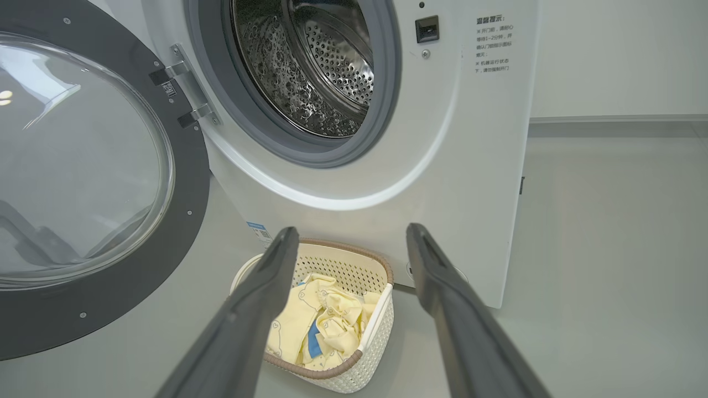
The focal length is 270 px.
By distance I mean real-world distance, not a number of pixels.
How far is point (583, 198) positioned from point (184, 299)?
106.1 cm

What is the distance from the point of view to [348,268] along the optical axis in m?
0.559

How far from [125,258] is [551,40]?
3.460ft

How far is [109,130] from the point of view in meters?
0.403

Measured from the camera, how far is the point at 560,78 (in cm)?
74.1

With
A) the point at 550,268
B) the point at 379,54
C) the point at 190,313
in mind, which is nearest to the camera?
the point at 379,54

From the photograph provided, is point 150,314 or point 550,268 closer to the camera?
point 550,268

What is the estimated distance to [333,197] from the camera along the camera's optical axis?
0.506 meters

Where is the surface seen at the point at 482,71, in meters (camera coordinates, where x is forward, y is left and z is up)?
(0.252, -0.120, 0.117)

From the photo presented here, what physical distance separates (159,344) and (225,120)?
0.563 m

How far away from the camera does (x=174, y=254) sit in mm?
497

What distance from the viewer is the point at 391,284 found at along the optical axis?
1.412 feet

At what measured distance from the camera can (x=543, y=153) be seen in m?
0.826

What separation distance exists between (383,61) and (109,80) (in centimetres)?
39.4

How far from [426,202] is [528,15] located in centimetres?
23.6

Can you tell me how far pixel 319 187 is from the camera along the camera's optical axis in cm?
50.8

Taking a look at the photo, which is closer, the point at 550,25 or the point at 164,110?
the point at 164,110

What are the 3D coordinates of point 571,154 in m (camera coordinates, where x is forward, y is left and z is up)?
(0.788, -0.639, 0.124)

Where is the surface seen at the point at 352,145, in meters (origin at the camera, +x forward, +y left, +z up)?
(0.405, 0.000, 0.075)

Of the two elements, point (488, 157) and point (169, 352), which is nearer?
point (488, 157)

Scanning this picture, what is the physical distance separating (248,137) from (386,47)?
0.322 metres

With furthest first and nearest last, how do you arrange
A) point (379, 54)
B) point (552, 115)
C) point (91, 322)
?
point (552, 115), point (91, 322), point (379, 54)

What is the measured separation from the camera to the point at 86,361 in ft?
2.126
